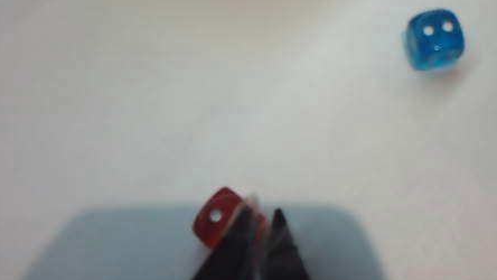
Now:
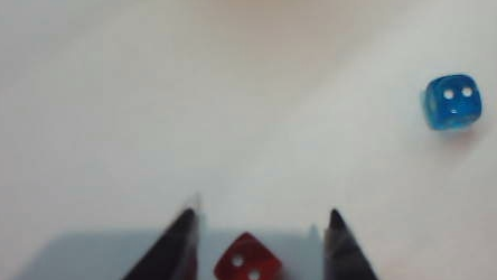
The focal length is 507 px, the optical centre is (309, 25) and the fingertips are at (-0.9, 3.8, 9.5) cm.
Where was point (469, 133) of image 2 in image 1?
[454, 71]
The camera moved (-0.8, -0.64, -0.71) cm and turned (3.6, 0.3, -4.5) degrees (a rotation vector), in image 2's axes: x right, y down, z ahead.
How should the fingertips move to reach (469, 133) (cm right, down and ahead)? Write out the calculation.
Match in image 1: (454, 71)
Lens distortion: small
Corrected for the turn = (454, 71) rotated by (-3.6, -0.3, 4.5) degrees = (447, 114)
Disparity in x = 447 − 469 = -22 px
Pixels from centre = 447 − 309 = 138 px
Depth = (focal length × move right − pixels from centre × move ahead) ÷ disparity = (507 × (-0.8) − 138 × (-0.71)) ÷ (-22) = (-405.6 − (-97.98)) ÷ (-22) = -307.62 ÷ (-22) = 14.0 cm
Right of the camera = (x − centre x) × depth ÷ focal length = (469 − 309) × 14.0 ÷ 507 = 4.4 cm
Down from the camera = (y − centre y) × depth ÷ focal length = (133 − 25) × 14.0 ÷ 507 = 3.0 cm
From the fingertips = (right, down, depth) − fingertips = (4.4, 3.0, 14.0) − (-0.9, 3.8, 9.5) = (5.3, -0.8, 4.5) cm
Is that point where the fingertips would close? no
